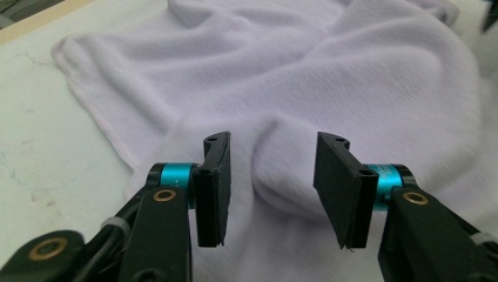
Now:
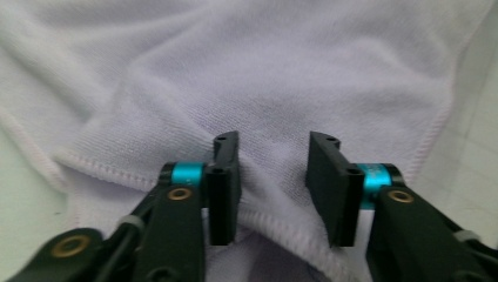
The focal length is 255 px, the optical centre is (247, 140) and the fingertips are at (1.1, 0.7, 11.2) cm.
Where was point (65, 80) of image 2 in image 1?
[143, 98]
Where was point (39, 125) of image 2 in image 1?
[124, 128]
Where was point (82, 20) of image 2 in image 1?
[155, 56]
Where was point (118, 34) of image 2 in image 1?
[179, 66]
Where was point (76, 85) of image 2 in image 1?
[151, 102]
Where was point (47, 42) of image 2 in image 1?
[131, 71]
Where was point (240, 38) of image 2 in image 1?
[267, 71]
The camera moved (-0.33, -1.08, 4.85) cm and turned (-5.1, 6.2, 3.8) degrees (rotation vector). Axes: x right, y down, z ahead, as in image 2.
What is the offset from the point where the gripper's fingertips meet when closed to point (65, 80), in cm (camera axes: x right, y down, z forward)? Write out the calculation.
In image 1: (143, 98)
Lens distortion: small
Corrected for the turn = (143, 98) rotated by (5.1, -6.2, -3.8) degrees = (103, 80)
Parallax in x = 103 - 65 = 38 px
Pixels from centre = 103 - 247 = -144 px
Depth = (focal length · move right - pixels from centre · move ahead) / parallax = (255 · (-0.33) - (-144) · 4.85) / 38 = (-84.15 - (-698.4)) / 38 = 614.25 / 38 = 16.2 cm
Right of the camera = (x - centre x) · depth / focal length = (65 - 247) · 16.2 / 255 = -11.6 cm
Down from the camera = (y - centre y) · depth / focal length = (80 - 140) · 16.2 / 255 = -3.8 cm
From the fingertips = (right, down, depth) - fingertips = (-11.6, -3.8, 16.2) - (1.1, 0.7, 11.2) = (-12.7, -4.5, 5.0) cm
Would closing now pinch that exact spot? no
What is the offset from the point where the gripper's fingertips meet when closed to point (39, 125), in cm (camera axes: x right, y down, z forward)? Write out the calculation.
In image 1: (124, 128)
Lens distortion: small
Corrected for the turn = (124, 128) rotated by (5.1, -6.2, -3.8) degrees = (86, 113)
Parallax in x = 86 - 39 = 47 px
Pixels from centre = 86 - 247 = -161 px
Depth = (focal length · move right - pixels from centre · move ahead) / parallax = (255 · (-0.33) - (-161) · 4.85) / 47 = (-84.15 - (-780.85)) / 47 = 696.7 / 47 = 14.8 cm
Right of the camera = (x - centre x) · depth / focal length = (39 - 247) · 14.8 / 255 = -12.1 cm
Down from the camera = (y - centre y) · depth / focal length = (125 - 140) · 14.8 / 255 = -0.9 cm
From the fingertips = (right, down, depth) - fingertips = (-12.1, -0.9, 14.8) - (1.1, 0.7, 11.2) = (-13.2, -1.6, 3.6) cm
Would closing now pinch that exact spot? no
